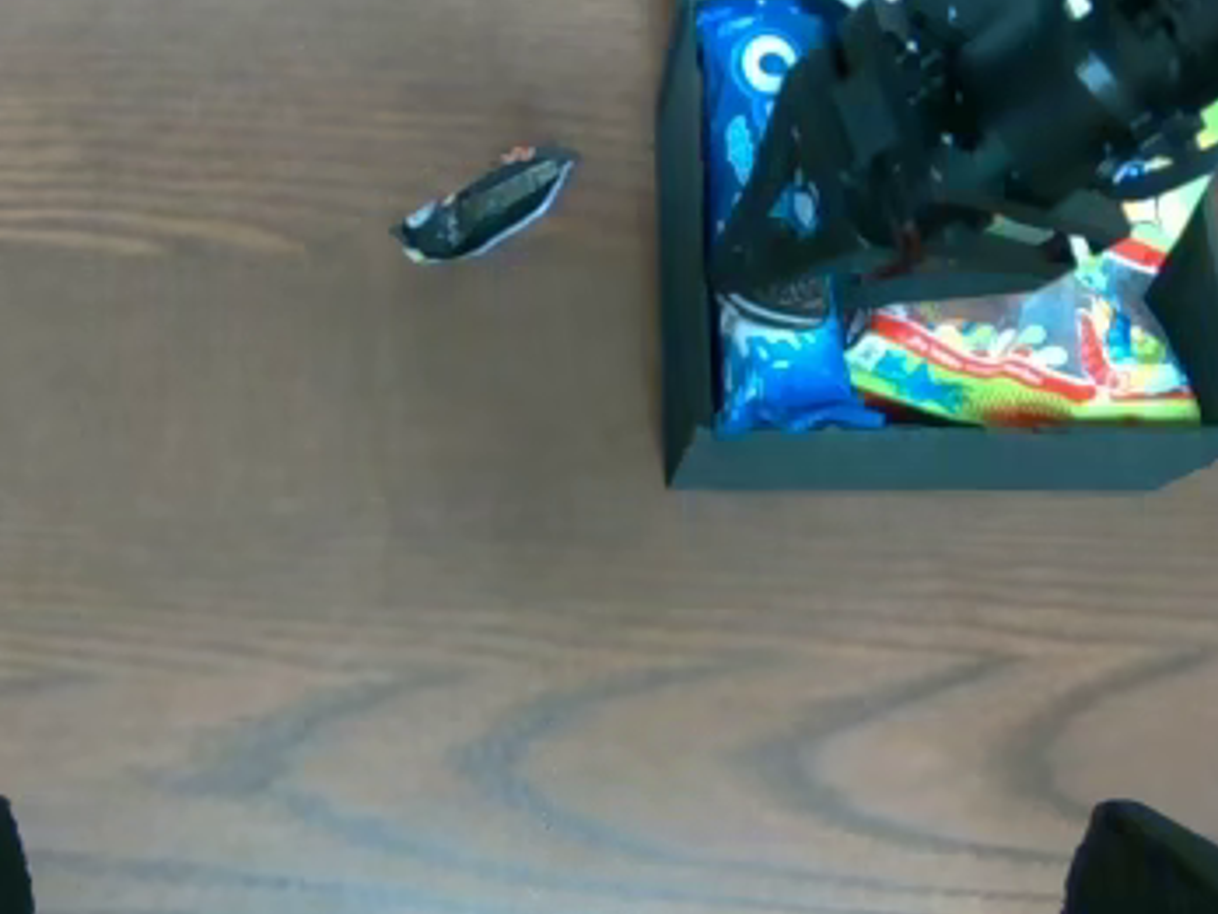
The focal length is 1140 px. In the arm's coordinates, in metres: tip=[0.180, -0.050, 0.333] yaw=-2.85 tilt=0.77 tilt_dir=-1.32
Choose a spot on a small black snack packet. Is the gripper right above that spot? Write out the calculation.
Small black snack packet: at (463, 225)
Going straight down, the gripper lands at: (495, 836)
Error right in the image ≈ -0.018 m
Error up in the image ≈ 0.243 m
Image right, in the arm's axes = (cos(yaw), sin(yaw)) = (cos(-2.85), sin(-2.85)) = (-0.958, -0.287)
Image up, in the arm's axes = (-sin(yaw), cos(yaw)) = (0.287, -0.958)
Move = error right × image right + error up × image up = -0.018 × (-0.958, -0.287) + 0.243 × (0.287, -0.958) = (0.087, -0.228) m
New position = tip + move = (0.180, -0.050) + (0.087, -0.228) = (0.267, -0.278) m
Length of the move = √(0.087² + (-0.228)²) = 0.244 m
Lined up (within 0.02 m)? 0.244 ≥ 0.02, so no
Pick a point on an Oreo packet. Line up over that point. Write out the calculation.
Oreo packet: at (789, 390)
Going straight down, the gripper lands at: (495, 836)
Error right in the image ≈ 0.097 m
Error up in the image ≈ 0.144 m
Image right, in the arm's axes = (cos(yaw), sin(yaw)) = (cos(-2.85), sin(-2.85)) = (-0.958, -0.287)
Image up, in the arm's axes = (-sin(yaw), cos(yaw)) = (0.287, -0.958)
Move = error right × image right + error up × image up = 0.097 × (-0.958, -0.287) + 0.144 × (0.287, -0.958) = (-0.052, -0.166) m
New position = tip + move = (0.180, -0.050) + (-0.052, -0.166) = (0.128, -0.216) m
Length of the move = √((-0.052)² + (-0.166)²) = 0.174 m
Lined up already (within 0.02 m)? 0.174 ≥ 0.02, so no
